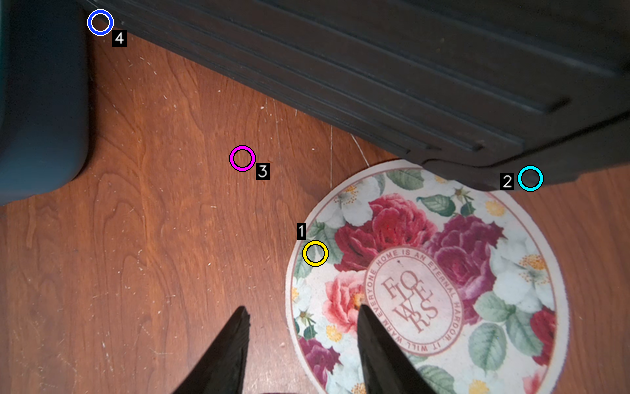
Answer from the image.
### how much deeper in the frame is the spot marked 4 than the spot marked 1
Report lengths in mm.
Around 50 mm

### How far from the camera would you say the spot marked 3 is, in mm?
Around 181 mm

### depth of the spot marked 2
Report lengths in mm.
Around 96 mm

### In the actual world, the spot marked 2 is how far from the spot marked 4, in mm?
Around 353 mm

